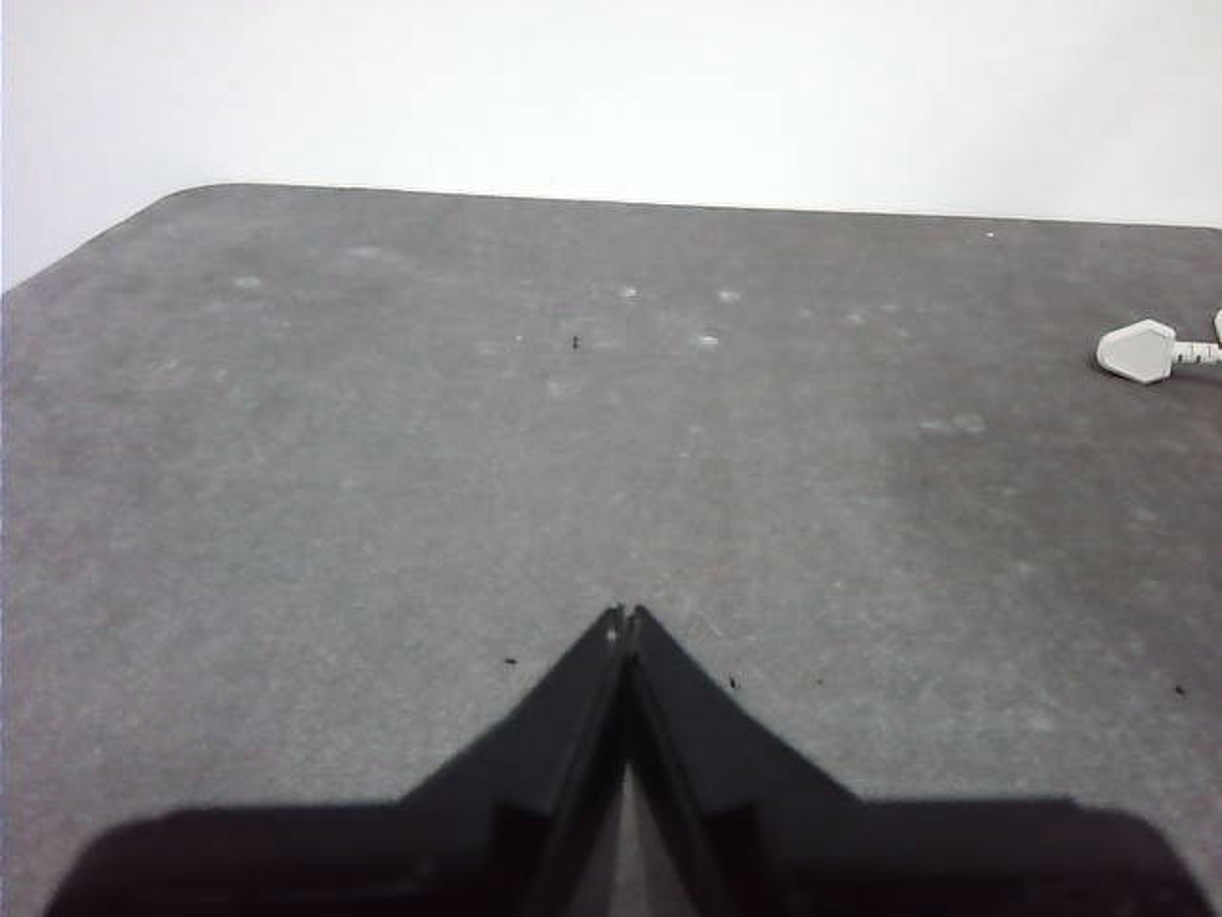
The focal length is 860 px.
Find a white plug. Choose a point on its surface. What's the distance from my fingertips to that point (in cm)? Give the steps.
Where the fingertips would meet: pixel (624, 634), depth ~ 13.3 cm
White plug: pixel (1140, 350), depth ~ 46.8 cm
Forward = object depth - fingertip depth = 46.8 - 13.3 = 33.5 cm
Right of the fingertips ~ 27.7 cm
Down from the fingertips ~ -8.6 cm
Total distance = sqrt(forward**2 + right**2 + down**2) = sqrt(33.5**2 + 27.7**2 + (-8.6)**2) = 44.3 cm
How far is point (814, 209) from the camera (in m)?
0.723
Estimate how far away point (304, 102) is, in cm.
68.4
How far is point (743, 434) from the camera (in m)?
0.410
